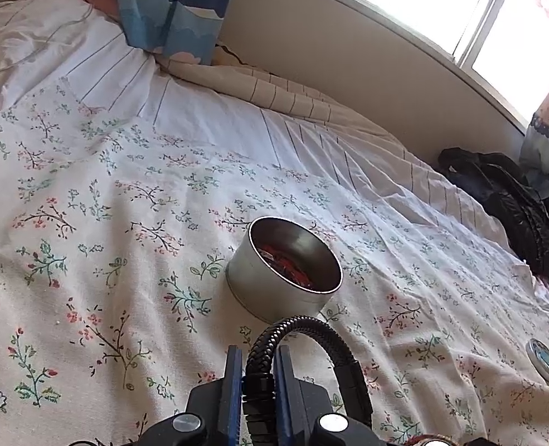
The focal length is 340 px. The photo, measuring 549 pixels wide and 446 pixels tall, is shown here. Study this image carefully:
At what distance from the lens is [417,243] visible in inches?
22.69

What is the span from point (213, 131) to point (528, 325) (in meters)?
0.736

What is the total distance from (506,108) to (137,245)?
1570 mm

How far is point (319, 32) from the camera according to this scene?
98.6 cm

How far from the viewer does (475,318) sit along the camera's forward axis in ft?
1.397

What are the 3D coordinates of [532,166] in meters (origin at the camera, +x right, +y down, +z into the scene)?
(1.156, -0.299, 1.215)

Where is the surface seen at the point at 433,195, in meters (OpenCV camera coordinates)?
(0.429, -0.085, 0.857)

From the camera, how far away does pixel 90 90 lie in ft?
1.709

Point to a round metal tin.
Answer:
(283, 270)

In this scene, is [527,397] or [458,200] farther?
[458,200]

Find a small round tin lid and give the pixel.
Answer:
(544, 357)

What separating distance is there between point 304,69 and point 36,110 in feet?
2.774

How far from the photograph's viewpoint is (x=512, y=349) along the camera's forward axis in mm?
402

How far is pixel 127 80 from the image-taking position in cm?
61.5

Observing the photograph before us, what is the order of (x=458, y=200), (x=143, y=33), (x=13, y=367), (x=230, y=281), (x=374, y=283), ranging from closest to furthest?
(x=13, y=367) < (x=230, y=281) < (x=374, y=283) < (x=143, y=33) < (x=458, y=200)

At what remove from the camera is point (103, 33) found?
60.7cm

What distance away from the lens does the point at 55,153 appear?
0.368 meters

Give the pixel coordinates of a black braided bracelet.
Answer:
[314, 331]

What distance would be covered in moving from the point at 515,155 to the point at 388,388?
147.1 centimetres

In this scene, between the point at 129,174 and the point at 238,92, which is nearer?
the point at 129,174

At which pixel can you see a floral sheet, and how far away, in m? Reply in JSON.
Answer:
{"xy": [33, 242], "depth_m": 0.213}
